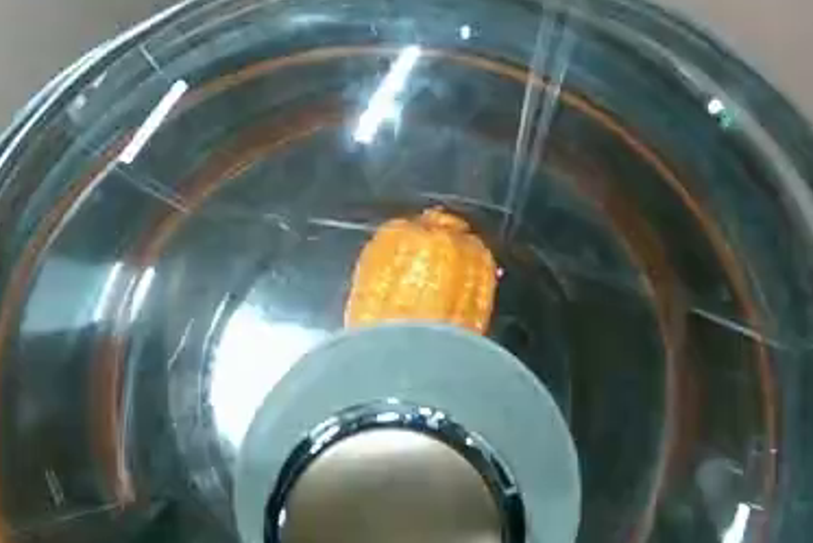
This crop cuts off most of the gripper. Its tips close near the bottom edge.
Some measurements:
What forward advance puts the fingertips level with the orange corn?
Around 9.1cm
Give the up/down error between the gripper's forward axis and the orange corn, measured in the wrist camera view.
3.2cm up
